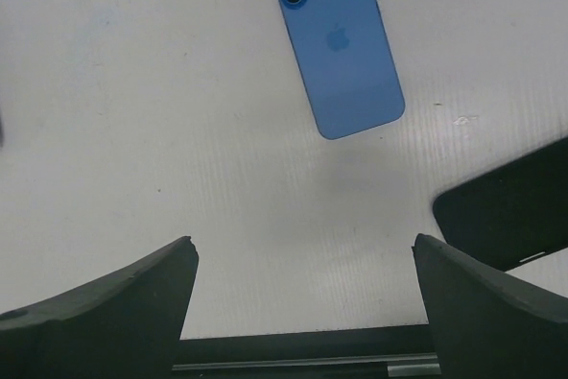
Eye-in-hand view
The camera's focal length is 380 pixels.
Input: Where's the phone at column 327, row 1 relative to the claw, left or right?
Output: right
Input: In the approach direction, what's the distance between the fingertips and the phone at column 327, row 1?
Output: 0.216 m
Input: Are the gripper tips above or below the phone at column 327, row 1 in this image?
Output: below
